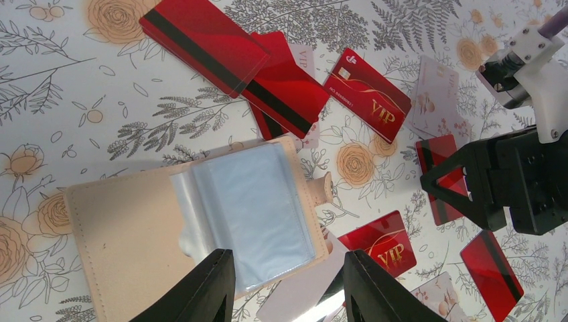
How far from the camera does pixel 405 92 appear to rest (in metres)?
0.295

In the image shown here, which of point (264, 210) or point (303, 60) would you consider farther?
point (303, 60)

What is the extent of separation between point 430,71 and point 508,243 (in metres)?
0.206

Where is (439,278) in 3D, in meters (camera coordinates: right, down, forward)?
(0.147, 0.113, 0.274)

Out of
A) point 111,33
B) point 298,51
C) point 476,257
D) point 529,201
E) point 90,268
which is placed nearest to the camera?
point 90,268

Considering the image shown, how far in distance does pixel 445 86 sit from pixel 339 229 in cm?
20.2

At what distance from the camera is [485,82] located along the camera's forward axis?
222mm

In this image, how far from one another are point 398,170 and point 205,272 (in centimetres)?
24.1

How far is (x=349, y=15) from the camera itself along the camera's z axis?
0.935 ft

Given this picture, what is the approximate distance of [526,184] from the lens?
18.5 centimetres

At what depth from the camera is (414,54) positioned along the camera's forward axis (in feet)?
1.010

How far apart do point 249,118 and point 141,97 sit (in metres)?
0.080

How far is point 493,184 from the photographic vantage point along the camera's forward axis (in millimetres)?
206

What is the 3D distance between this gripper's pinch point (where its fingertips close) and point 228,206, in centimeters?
11.9

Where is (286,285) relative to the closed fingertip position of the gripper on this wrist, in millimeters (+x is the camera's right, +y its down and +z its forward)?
(-1, 62, 128)

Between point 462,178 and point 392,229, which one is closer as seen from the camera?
point 392,229

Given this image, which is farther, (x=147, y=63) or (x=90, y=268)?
(x=147, y=63)

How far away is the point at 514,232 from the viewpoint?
0.319 metres

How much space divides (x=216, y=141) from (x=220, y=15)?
105mm

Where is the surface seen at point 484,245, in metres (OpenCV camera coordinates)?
(0.209, 0.090, 0.301)

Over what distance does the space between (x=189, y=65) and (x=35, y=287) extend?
0.173 metres

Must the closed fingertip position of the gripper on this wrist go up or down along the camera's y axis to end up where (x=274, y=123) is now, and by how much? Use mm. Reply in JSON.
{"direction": "up", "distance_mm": 65}

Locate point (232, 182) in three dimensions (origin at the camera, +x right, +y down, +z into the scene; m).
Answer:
(-0.038, 0.016, 0.209)

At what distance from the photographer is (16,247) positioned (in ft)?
0.559

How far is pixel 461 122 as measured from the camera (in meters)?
0.316

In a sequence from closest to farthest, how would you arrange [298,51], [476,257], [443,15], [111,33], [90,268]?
[90,268]
[111,33]
[298,51]
[476,257]
[443,15]

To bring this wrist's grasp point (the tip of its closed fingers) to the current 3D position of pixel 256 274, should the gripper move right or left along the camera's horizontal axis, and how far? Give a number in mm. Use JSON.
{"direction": "left", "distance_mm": 23}
